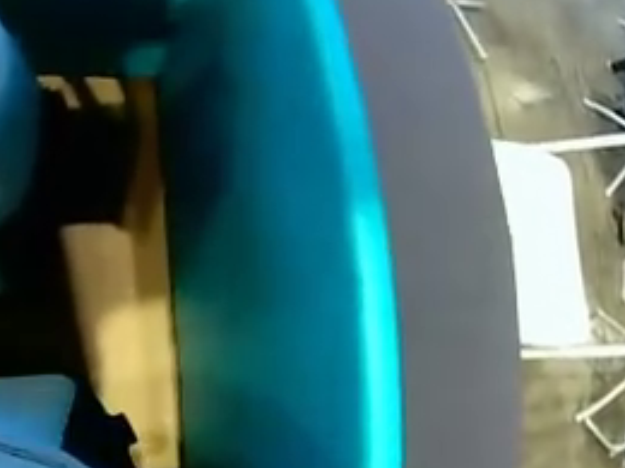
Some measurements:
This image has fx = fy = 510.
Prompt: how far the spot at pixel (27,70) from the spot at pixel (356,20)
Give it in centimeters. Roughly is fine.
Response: 25 cm

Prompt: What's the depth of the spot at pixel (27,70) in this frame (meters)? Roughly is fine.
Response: 0.12 m

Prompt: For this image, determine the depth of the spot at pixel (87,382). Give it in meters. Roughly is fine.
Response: 0.19 m

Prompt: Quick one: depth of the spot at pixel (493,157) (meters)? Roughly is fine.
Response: 0.36 m

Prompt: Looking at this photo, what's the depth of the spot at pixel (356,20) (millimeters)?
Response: 320 mm

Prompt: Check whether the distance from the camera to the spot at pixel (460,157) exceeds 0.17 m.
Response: yes

